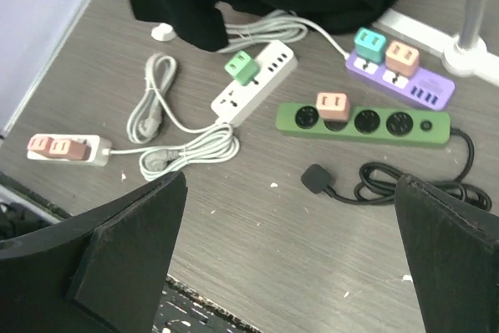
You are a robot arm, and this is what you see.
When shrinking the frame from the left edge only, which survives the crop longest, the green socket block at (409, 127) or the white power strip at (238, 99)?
the green socket block

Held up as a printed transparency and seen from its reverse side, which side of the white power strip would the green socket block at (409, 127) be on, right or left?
left

